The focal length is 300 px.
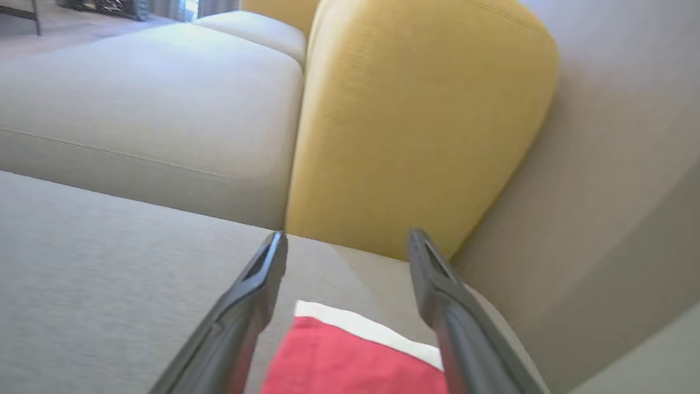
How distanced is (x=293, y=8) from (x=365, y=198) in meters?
2.42

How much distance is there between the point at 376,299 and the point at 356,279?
3.1 centimetres

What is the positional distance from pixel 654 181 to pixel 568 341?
0.20 metres

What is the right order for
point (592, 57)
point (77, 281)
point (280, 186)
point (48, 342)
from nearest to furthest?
point (48, 342) < point (77, 281) < point (592, 57) < point (280, 186)

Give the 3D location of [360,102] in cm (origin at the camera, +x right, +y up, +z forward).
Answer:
(1.3, 11.5, 37.4)

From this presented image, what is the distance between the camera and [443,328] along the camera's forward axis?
0.07m

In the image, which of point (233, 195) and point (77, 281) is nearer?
point (77, 281)

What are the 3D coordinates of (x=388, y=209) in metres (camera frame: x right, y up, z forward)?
(0.058, -0.019, 0.455)

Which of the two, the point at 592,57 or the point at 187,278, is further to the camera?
the point at 592,57

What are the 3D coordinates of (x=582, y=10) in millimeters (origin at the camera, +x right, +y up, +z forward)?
(327, 263, 427)

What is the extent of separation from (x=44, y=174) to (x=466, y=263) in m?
0.67

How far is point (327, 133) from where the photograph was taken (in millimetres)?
402

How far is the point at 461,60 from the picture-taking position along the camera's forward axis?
35.5 cm

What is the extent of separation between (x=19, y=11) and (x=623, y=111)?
2586mm

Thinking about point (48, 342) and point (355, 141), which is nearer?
point (48, 342)

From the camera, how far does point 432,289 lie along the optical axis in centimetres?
7.9

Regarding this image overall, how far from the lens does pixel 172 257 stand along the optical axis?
0.26 metres

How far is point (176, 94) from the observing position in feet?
1.88

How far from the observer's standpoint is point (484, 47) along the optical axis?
35.3 cm

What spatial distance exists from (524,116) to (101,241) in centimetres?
48.3

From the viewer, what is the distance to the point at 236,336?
0.07 m

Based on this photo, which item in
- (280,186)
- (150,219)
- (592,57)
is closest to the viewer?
(150,219)

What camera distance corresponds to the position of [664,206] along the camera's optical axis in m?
0.29
